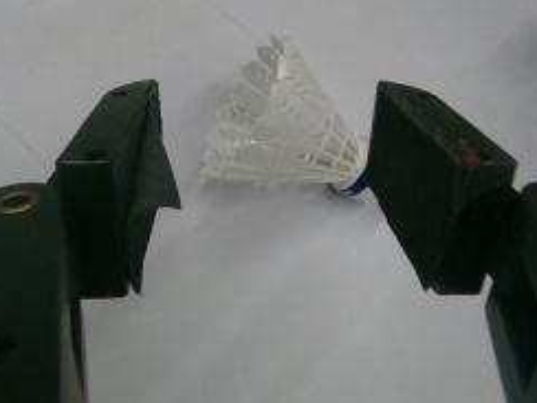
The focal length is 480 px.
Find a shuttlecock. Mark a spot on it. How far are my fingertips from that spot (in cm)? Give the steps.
Where the fingertips would meet: pixel (264, 129), depth ≈ 10.8 cm
Shuttlecock: pixel (282, 137), depth ≈ 16.7 cm
Ahead = object depth − fingertip depth = 16.7 − 10.8 = 5.9 cm
Right of the fingertips ≈ 0.9 cm
Down from the fingertips ≈ 0.0 cm
Total distance = √(ahead² + right² + down²) = √(5.9² + 0.9² + 0.0²) = 6.0 cm
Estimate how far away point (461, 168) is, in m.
0.079
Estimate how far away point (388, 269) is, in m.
0.202
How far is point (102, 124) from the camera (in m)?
0.091
